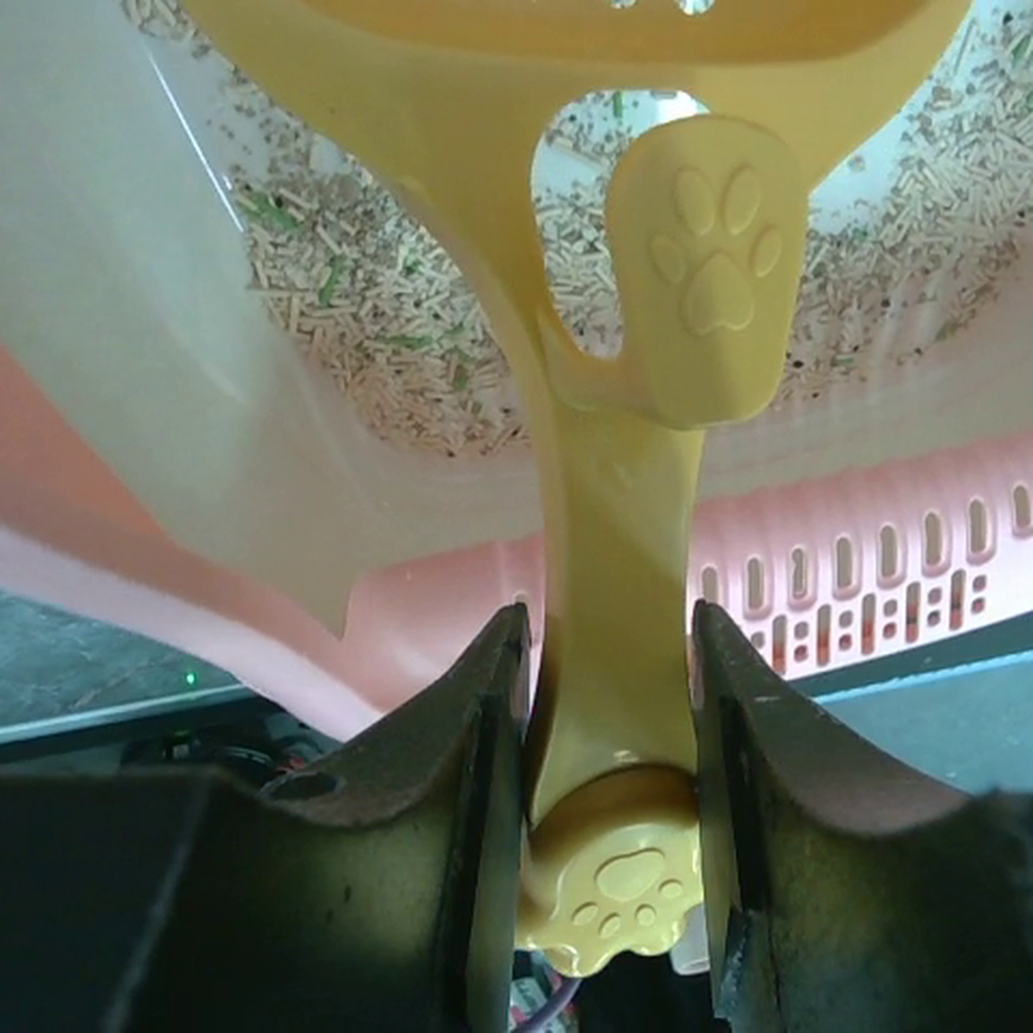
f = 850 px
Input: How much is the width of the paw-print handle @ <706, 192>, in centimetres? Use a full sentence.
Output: The real-world width of the paw-print handle @ <706, 192> is close to 1.9 centimetres.
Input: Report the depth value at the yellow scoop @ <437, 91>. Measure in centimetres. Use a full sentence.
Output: Seen from the camera, the yellow scoop @ <437, 91> lies at a depth of 8.2 centimetres.
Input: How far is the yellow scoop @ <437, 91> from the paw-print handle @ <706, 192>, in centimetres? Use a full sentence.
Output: From the yellow scoop @ <437, 91> to the paw-print handle @ <706, 192> it is 2.8 centimetres.
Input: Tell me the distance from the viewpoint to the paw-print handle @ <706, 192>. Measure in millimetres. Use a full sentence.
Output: In camera coordinates, the paw-print handle @ <706, 192> has a depth of 79 millimetres.
